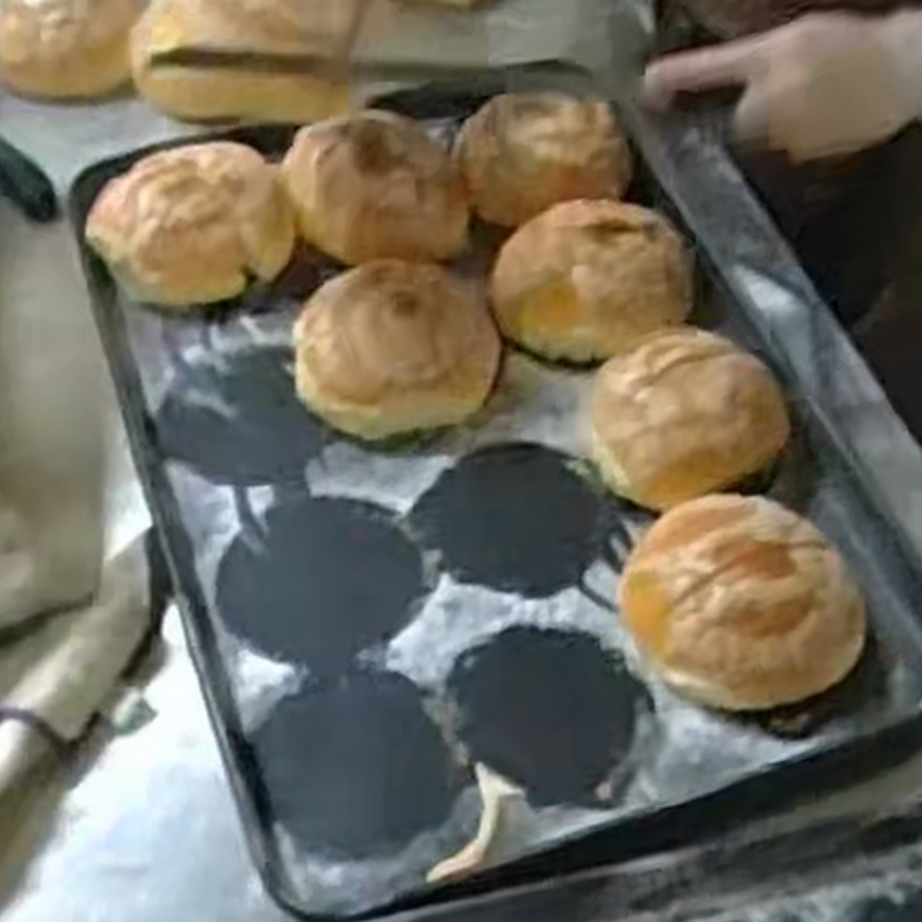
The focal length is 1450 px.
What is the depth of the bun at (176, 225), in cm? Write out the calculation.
Edges: (83, 227), (295, 226)
Actual size ≈ 14.1 cm
Apparent size = √((295 - 83)² + (227 - 226)²) = 212 px
Depth = focal length · actual size / apparent size = 1450 · 14.1 / 212 = 96.4 cm
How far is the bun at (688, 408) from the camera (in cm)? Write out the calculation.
Edges: (586, 418), (790, 418)
Actual size ≈ 12.2 cm
Apparent size = 790 - 586 = 204 px
Depth = focal length · actual size / apparent size = 1450 · 12.2 / 204 = 86.7 cm
